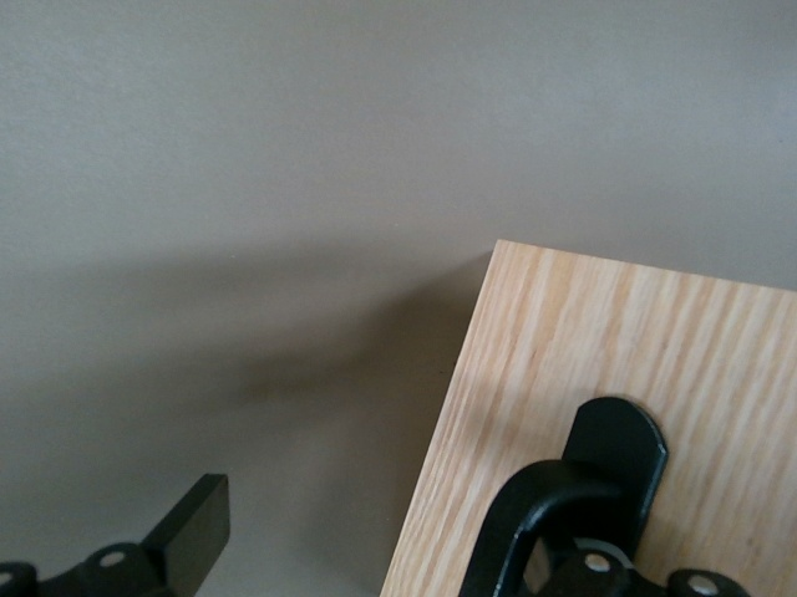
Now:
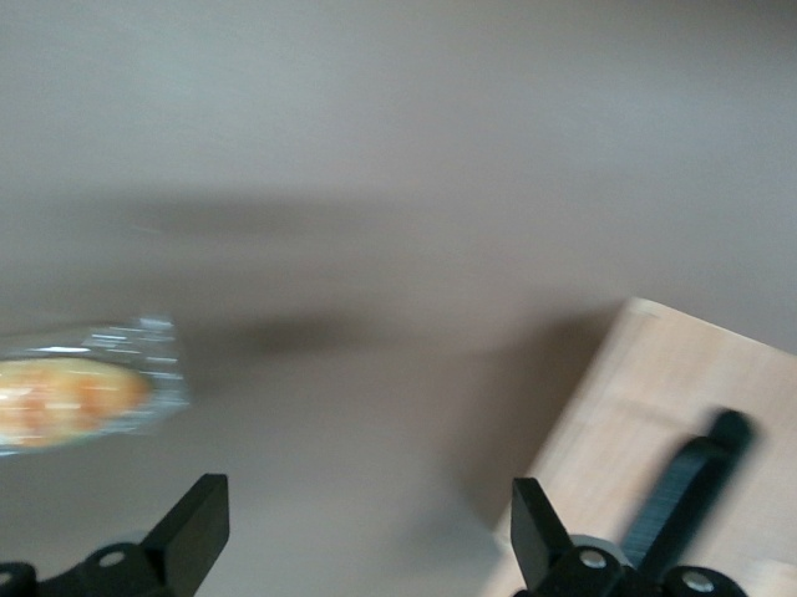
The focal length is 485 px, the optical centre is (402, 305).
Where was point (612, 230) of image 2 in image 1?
[437, 165]
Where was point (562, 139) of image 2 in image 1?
[321, 38]
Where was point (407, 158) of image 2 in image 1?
[48, 81]
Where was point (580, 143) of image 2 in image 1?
[353, 43]
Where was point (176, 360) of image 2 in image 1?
out of view
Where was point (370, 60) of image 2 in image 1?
out of view
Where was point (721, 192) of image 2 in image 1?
[581, 99]
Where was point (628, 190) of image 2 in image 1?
[446, 107]
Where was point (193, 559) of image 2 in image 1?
on the gripper
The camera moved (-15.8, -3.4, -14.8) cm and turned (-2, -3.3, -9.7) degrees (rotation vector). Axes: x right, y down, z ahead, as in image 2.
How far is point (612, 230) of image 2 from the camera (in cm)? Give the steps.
Match in image 1: (437, 165)
Lens distortion: small
With the camera's turn undone = (437, 165) rotated by (2, 3.3, 9.7) degrees = (491, 156)
Parallax in x = 491 - 612 = -121 px
Pixels from centre = 491 - 402 = 89 px
Depth = (focal length * move right - pixels from centre * move ahead) / parallax = (485 * (-15.8) - 89 * (-14.8)) / (-121) = (-7663 - (-1317.2)) / (-121) = -6345.8 / (-121) = 52.4 cm
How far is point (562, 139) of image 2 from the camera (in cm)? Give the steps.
Match in image 1: (321, 38)
Lens distortion: small
With the camera's turn undone = (321, 38) rotated by (2, 3.3, 9.7) degrees = (396, 9)
Parallax in x = 396 - 562 = -166 px
Pixels from centre = 396 - 402 = -6 px
Depth = (focal length * move right - pixels from centre * move ahead) / parallax = (485 * (-15.8) - (-6) * (-14.8)) / (-166) = (-7663 - 88.8) / (-166) = -7751.8 / (-166) = 46.7 cm
